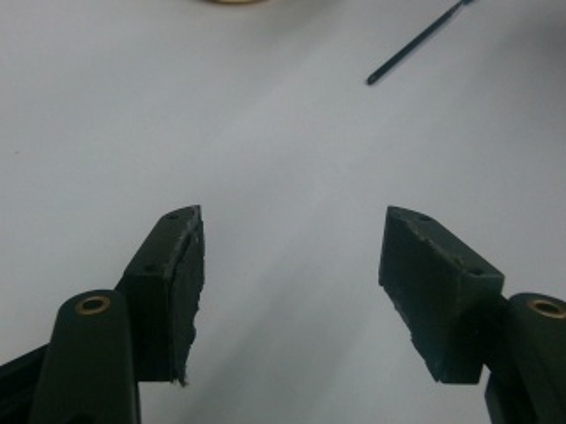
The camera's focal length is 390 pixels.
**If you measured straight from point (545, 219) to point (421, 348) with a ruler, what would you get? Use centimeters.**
17.7

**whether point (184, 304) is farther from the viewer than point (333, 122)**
No.

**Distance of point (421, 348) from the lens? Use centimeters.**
8.4

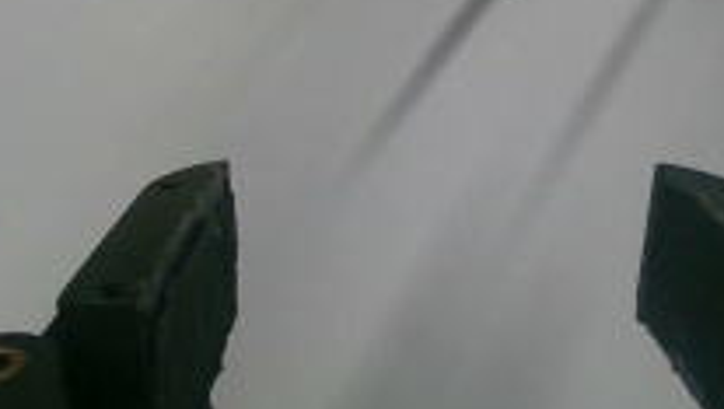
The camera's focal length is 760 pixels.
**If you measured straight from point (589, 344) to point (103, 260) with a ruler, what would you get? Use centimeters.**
14.0

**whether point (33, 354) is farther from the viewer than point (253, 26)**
No.

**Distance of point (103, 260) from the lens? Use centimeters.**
7.8

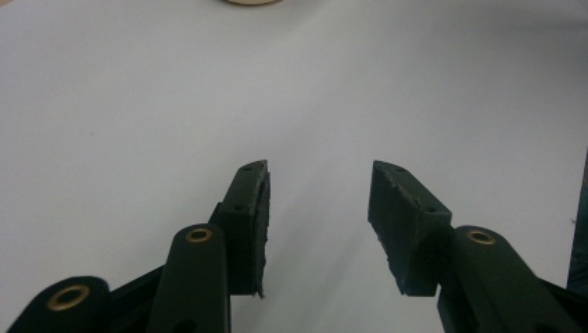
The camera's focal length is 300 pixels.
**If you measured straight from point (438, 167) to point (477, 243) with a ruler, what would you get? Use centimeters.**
16.0

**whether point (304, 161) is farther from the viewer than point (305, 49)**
No.

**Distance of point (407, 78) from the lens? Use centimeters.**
25.8

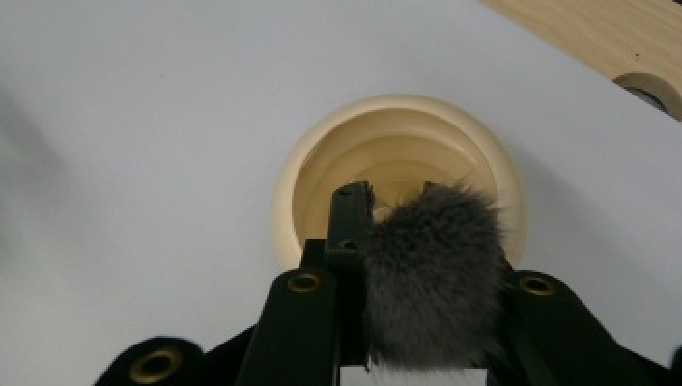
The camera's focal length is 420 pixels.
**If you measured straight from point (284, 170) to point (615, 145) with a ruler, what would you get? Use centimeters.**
20.3

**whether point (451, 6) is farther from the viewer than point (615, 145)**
Yes.

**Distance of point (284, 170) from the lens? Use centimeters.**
17.5

